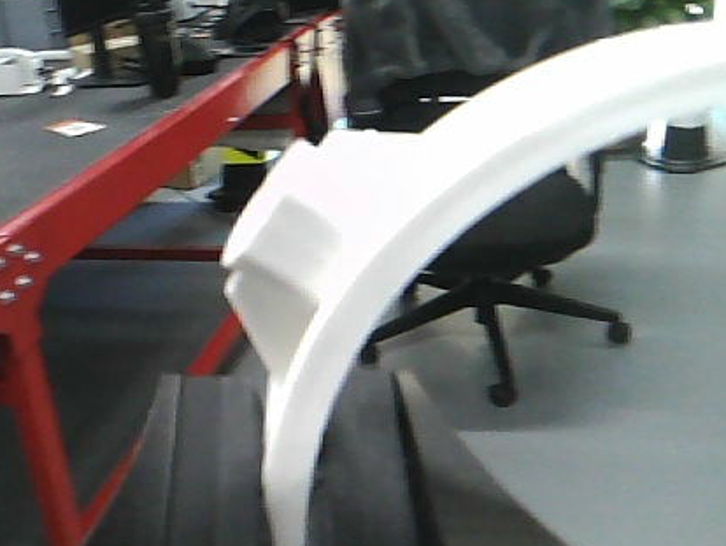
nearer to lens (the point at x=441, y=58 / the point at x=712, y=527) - the point at x=712, y=527
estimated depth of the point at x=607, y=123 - 0.09 metres
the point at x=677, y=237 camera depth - 2.73 metres
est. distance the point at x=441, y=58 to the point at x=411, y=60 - 0.07 metres
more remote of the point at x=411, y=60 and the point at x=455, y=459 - the point at x=411, y=60
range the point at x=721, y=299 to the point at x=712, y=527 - 0.87 metres
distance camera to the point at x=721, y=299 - 2.37 metres
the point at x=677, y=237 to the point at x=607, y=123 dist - 2.79 metres
